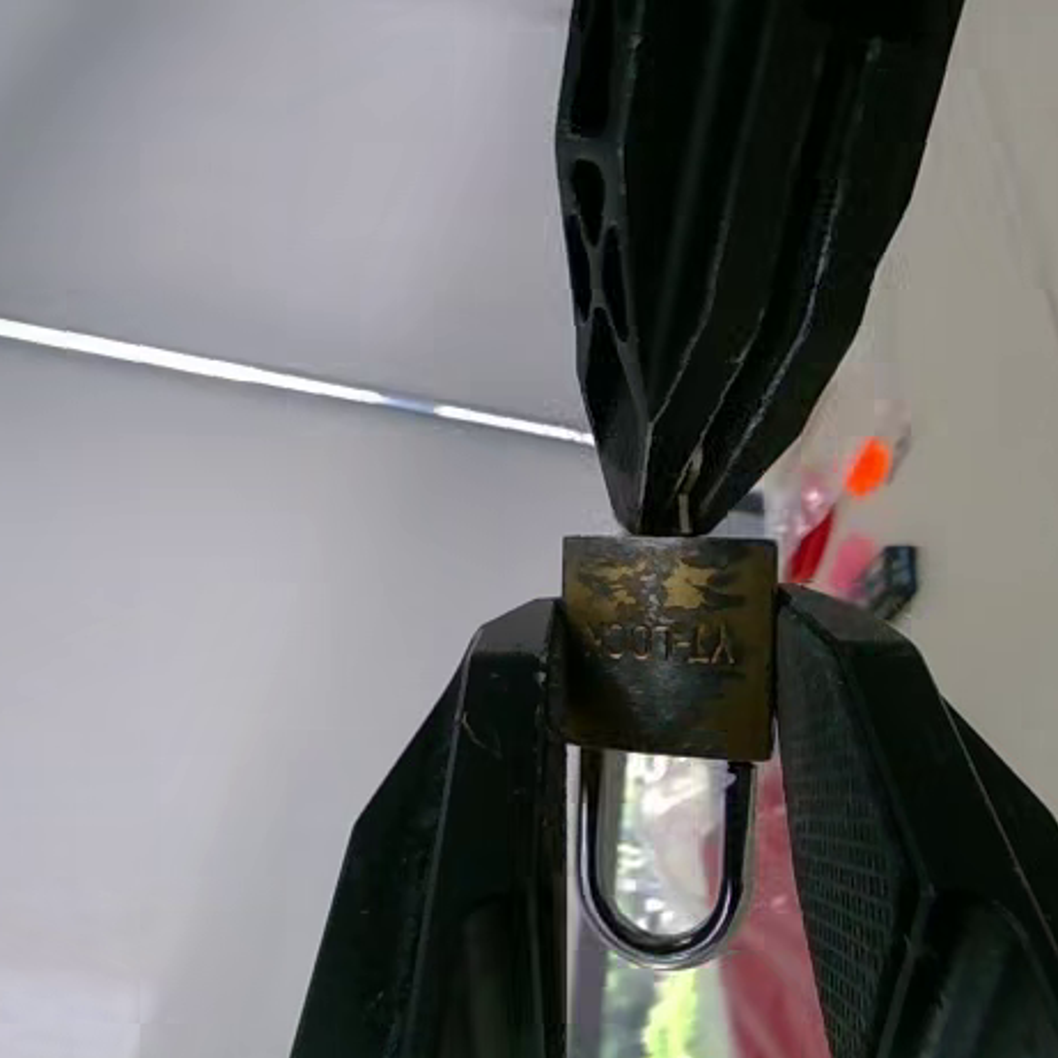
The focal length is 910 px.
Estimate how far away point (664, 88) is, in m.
0.078
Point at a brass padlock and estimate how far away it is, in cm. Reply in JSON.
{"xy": [668, 616], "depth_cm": 9.7}
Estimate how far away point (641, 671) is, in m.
0.098
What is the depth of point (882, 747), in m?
0.067
